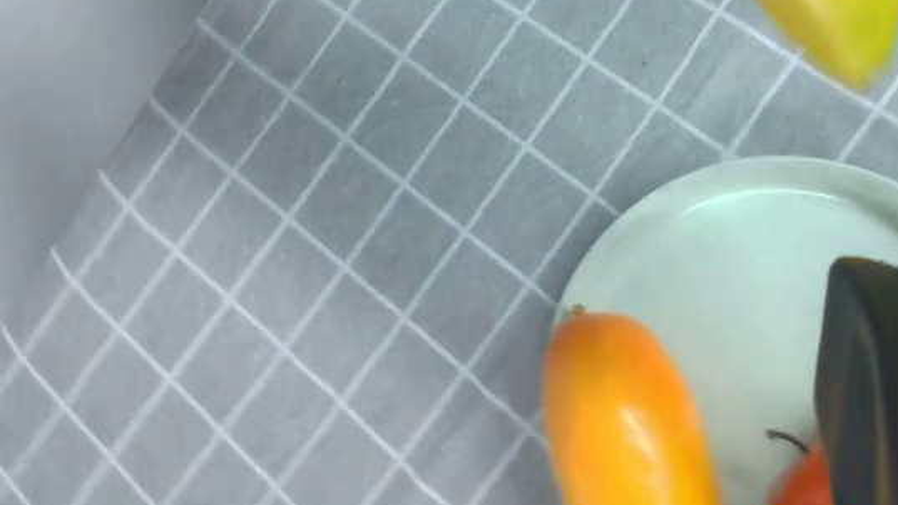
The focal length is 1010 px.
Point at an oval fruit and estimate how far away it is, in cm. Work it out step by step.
Pixel: (629, 453)
Edge pixels: (548, 427), (695, 408)
Size in pixels = √((695 − 548)² + (427 − 408)²) = 148 px
Real size ≈ 5.7 cm
Distance from the camera = focal length × real size ÷ size in pixels = 1010 × 5.7 ÷ 148 = 38.9 cm
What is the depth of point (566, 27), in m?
0.488
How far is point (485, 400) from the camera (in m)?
0.467
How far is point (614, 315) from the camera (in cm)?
41.4
